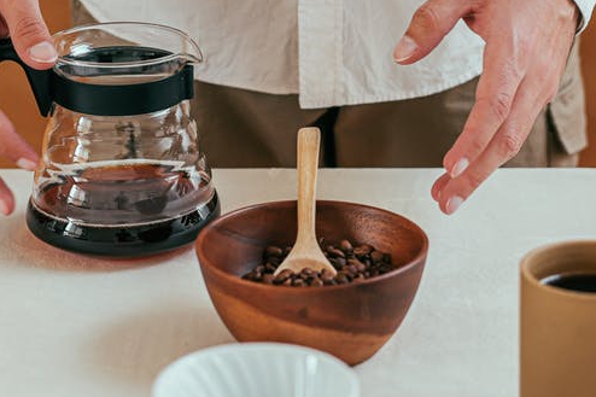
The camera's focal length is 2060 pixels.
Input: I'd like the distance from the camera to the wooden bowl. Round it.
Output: 1.05 m
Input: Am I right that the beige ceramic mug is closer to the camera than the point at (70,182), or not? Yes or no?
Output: Yes
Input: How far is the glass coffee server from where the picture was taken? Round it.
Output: 1.25 m
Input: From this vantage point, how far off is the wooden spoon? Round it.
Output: 1.14 m
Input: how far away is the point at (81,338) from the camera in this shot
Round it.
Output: 1.13 m
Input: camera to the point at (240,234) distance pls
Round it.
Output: 1.14 m
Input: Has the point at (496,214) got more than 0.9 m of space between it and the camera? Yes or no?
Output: Yes
